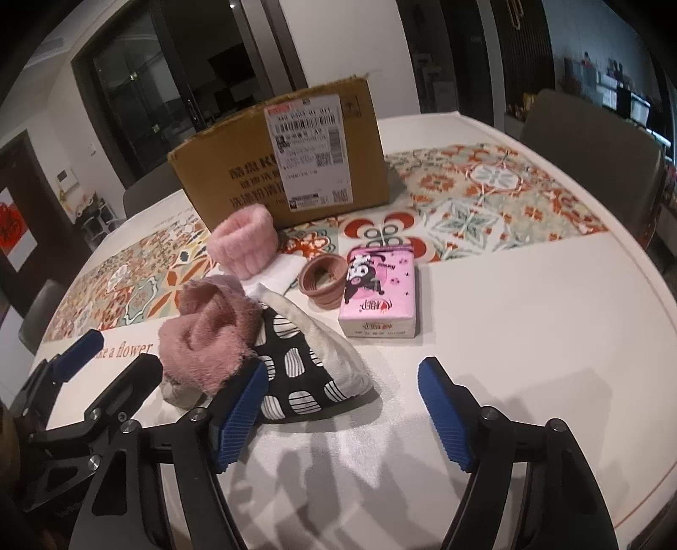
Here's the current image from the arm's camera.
How far is point (260, 506) from where the picture was taken (m)? Answer in a sentence.
The camera's distance to point (260, 506) comes out to 0.117 m.
what is distance of the black-and-white pouch located at (296, 372) to the camera
I need it in m. Answer in a sentence.
Looking through the camera, the black-and-white pouch located at (296, 372) is about 0.136 m away.
distance from camera to point (222, 229) (m)? Answer in a sentence.
From the lens, point (222, 229) is about 0.255 m away.
Give the depth of point (371, 262) relative to the camera. I need it in m. Answer in a sentence.
Seen from the camera, point (371, 262) lies at a depth of 0.193 m.
Between point (251, 96) and the black-and-white pouch located at (296, 372), what's the distance (m)? Answer in a sentence.
From point (251, 96) to the black-and-white pouch located at (296, 372) it is 3.877 m.
Please tell me the depth of point (488, 354) as seen from the camera. I need it in m. Answer in a sentence.
In camera coordinates, point (488, 354) has a depth of 0.151 m.
Which of point (163, 127) and point (174, 474) is at the front, depth-wise? Answer in a sentence.
Out of point (163, 127) and point (174, 474), closest to the camera is point (174, 474).
